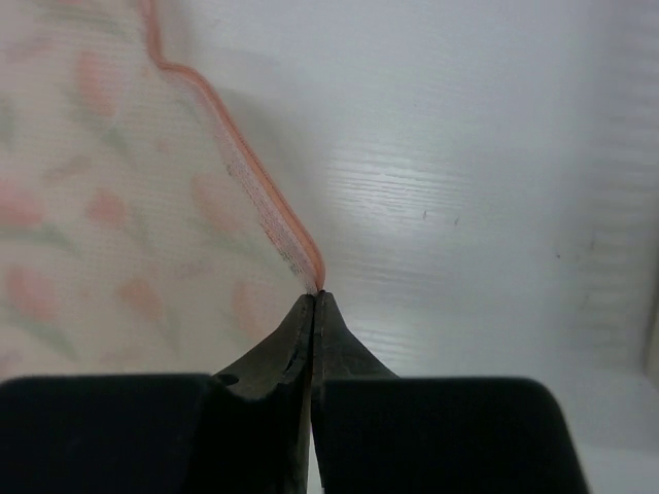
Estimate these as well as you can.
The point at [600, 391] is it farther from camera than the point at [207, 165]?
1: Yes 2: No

1: Yes

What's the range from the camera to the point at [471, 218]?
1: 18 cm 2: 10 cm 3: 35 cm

1: 18 cm

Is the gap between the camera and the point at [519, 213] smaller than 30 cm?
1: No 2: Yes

2: Yes

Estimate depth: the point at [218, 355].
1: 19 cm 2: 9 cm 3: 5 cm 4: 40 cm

1: 19 cm

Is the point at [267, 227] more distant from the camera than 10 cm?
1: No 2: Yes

2: Yes

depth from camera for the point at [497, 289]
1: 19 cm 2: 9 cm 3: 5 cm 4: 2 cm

1: 19 cm

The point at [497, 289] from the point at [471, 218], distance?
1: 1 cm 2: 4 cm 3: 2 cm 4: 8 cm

2: 4 cm

